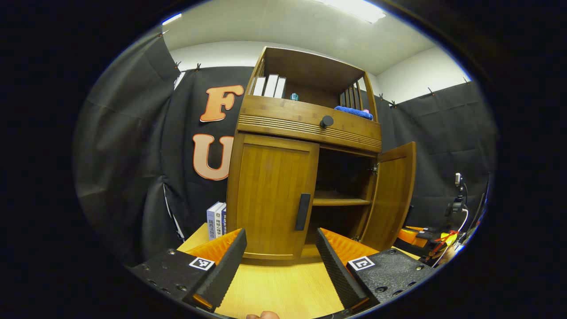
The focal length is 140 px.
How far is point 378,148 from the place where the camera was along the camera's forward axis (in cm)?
46.6

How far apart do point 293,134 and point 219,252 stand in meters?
0.40

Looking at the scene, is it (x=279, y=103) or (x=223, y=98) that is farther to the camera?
(x=223, y=98)

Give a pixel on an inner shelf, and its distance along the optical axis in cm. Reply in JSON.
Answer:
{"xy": [341, 201], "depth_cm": 47.5}

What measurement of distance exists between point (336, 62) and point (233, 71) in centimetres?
74.3

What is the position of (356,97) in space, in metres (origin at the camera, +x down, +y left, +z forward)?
(-0.425, -0.431, 0.663)

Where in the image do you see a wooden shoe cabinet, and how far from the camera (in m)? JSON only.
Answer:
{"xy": [306, 124], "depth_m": 0.439}

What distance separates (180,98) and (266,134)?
85.7cm

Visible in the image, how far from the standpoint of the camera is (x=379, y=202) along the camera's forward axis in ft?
1.39

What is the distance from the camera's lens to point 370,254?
0.241 ft

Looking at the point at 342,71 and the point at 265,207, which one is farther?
the point at 342,71

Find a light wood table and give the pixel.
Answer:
[284, 287]

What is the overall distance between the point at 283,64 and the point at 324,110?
1.652 feet

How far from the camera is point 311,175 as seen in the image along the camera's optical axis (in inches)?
17.80

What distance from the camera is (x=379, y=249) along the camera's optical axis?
332 mm

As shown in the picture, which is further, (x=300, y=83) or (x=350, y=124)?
(x=300, y=83)

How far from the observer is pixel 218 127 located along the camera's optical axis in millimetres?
790

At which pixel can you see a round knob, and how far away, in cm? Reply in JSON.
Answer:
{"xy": [327, 122], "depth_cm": 40.6}

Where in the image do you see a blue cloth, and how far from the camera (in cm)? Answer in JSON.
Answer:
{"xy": [354, 112], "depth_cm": 48.9}

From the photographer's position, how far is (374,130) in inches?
18.47

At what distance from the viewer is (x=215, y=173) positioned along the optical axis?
796mm

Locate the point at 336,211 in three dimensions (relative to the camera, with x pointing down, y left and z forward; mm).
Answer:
(328, -321, 750)
